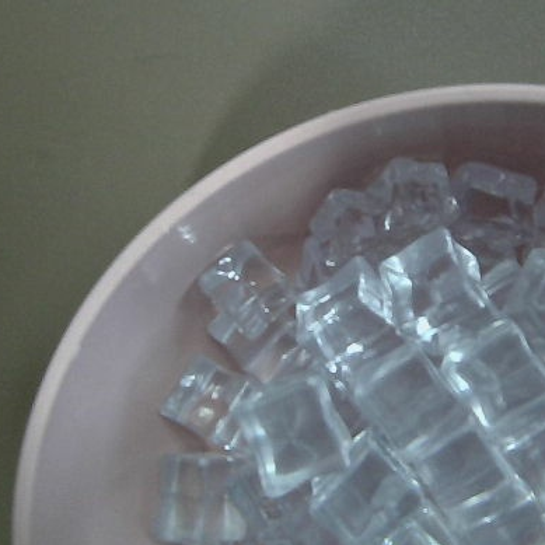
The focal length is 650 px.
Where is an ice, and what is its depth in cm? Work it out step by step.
Pixel: (293, 430)
Edges: (270, 385), (313, 477)
Size in the image = √((313 - 270)² + (477 - 385)²) = 102 px
Actual size ≈ 2.8 cm
Depth = focal length × actual size / size in the image = 650 × 2.8 / 102 = 17.8 cm
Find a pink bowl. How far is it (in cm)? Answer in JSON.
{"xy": [97, 437], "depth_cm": 16.2}
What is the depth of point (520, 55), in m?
0.218
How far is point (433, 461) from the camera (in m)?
0.176
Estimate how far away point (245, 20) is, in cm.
22.0
